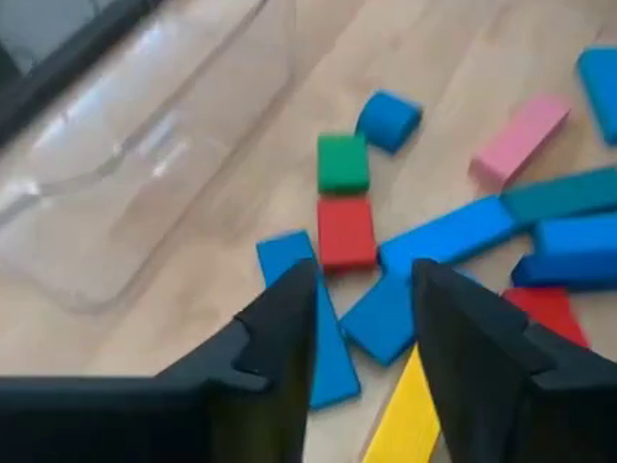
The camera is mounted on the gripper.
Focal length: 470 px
Operator: If a line-scan sensor read this frame column by column starting from the left edge, which would it capture first, the red block located at (346, 224) or the pink block located at (498, 162)?
[A] the pink block
[B] the red block
Robot: B
Operator: Seen from behind a backlit sign showing this photo, does the red block located at (346, 224) appear to the left or right of the pink block located at (498, 162)?
[A] right
[B] left
Robot: A
